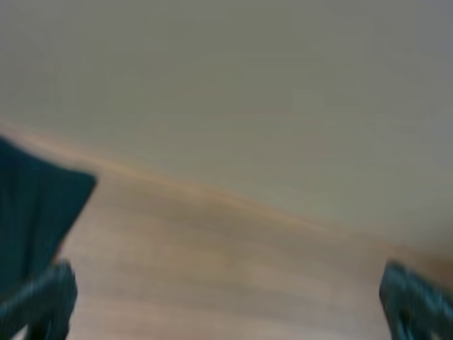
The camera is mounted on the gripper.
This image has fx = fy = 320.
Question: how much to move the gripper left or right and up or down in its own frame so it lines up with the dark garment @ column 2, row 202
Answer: 0.309 meters to the left, then 0.158 meters down

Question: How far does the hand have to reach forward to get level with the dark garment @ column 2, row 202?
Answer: roughly 0.285 meters

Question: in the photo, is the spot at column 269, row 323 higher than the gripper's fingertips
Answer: no

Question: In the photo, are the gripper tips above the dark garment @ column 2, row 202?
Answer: no

